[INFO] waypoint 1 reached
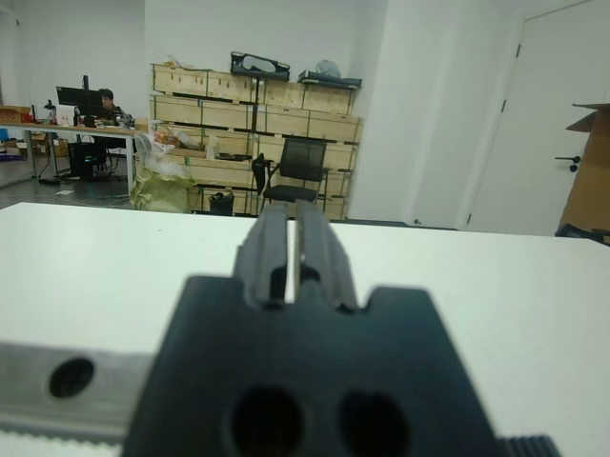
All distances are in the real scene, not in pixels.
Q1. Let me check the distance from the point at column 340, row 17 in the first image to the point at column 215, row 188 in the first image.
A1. 225cm

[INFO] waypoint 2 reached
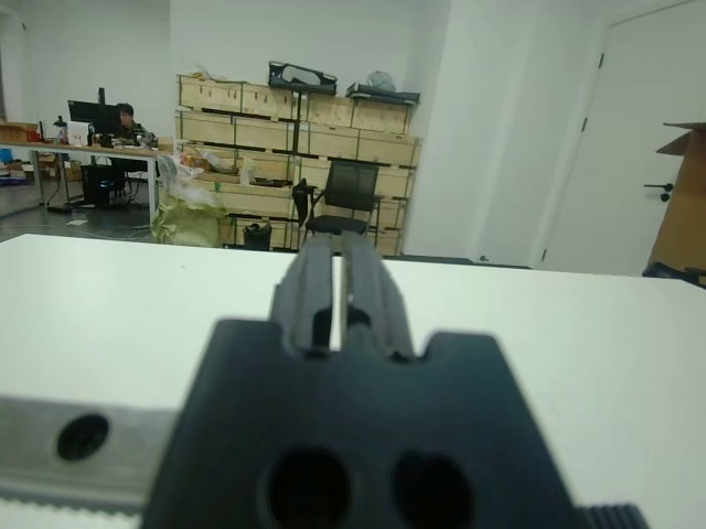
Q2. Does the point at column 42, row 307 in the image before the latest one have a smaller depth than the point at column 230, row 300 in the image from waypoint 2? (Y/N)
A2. Y

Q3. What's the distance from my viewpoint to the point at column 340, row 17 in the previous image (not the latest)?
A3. 295cm

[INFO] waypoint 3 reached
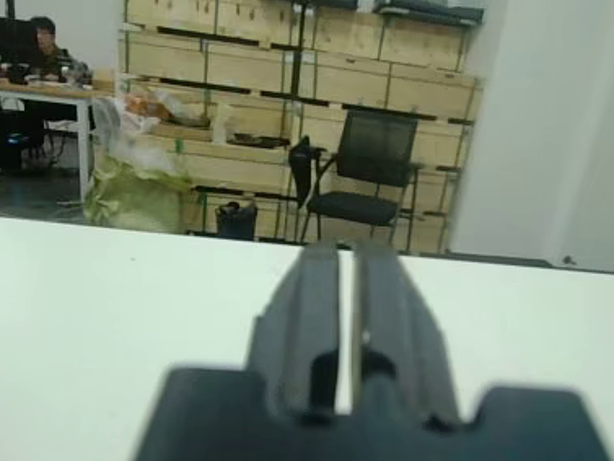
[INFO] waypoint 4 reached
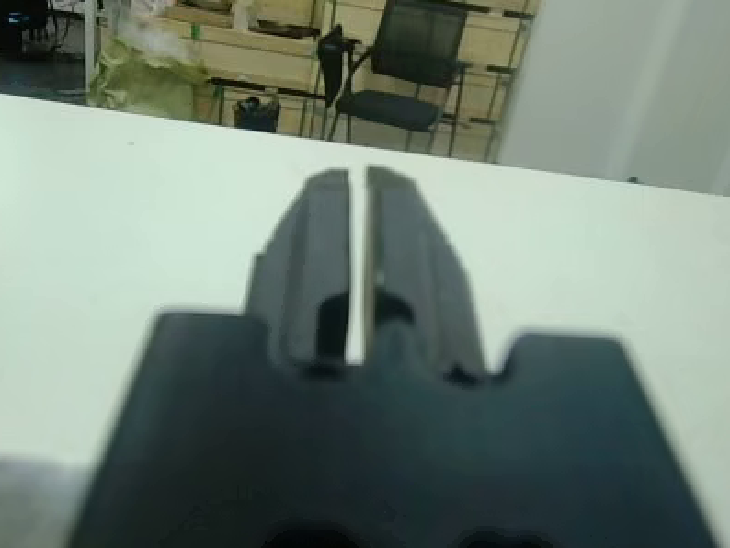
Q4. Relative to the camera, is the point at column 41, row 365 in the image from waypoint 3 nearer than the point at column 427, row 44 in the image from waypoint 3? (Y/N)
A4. Y

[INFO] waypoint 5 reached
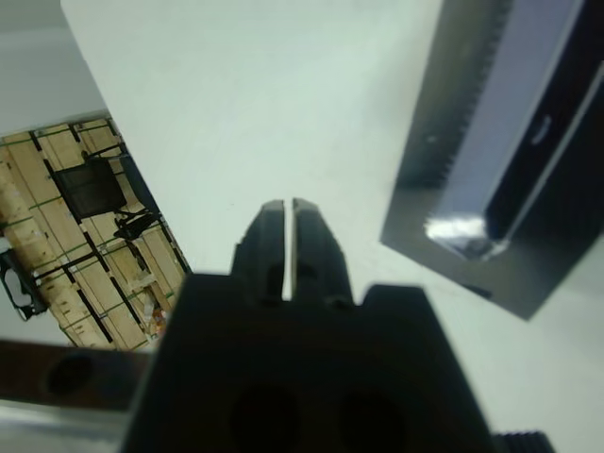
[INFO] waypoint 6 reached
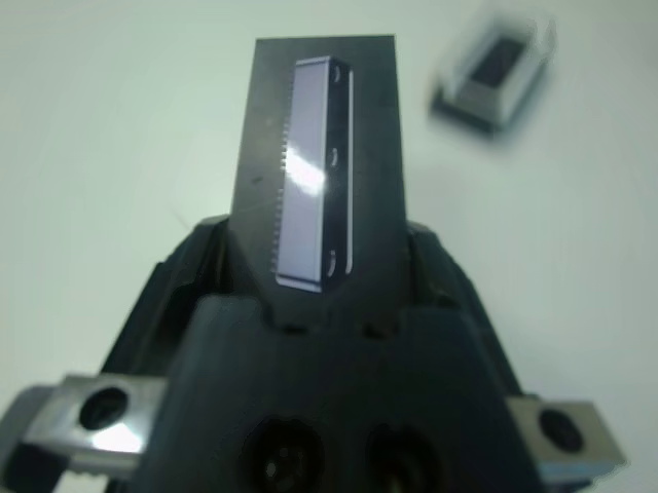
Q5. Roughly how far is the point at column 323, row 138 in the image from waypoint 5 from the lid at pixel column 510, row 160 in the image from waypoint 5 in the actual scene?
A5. 9cm

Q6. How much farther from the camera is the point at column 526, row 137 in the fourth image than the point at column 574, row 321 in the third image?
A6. 233cm

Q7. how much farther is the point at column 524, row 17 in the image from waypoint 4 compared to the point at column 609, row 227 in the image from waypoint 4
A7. 216cm

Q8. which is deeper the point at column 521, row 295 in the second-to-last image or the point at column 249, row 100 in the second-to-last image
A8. the point at column 249, row 100 in the second-to-last image

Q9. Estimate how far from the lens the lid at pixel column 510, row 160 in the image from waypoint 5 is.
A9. 10cm

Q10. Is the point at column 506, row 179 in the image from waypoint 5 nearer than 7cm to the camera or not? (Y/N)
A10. N

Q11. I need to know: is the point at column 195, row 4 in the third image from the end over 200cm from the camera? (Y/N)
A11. Y

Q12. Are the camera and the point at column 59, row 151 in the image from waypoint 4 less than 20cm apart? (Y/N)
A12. N

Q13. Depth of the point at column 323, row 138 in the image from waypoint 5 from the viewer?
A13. 16cm

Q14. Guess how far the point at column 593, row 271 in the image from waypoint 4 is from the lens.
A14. 43cm

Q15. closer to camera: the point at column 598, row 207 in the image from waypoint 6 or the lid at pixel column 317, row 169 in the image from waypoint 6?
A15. the lid at pixel column 317, row 169 in the image from waypoint 6

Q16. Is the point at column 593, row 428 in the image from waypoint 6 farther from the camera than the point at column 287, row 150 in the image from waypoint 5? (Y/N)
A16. N

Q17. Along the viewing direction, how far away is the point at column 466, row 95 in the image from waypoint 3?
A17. 282cm

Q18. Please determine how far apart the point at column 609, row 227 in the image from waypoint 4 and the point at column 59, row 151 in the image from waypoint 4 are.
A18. 51cm

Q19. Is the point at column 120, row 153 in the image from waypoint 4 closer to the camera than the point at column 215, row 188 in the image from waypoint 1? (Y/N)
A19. Y

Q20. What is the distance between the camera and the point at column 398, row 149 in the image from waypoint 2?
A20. 278cm

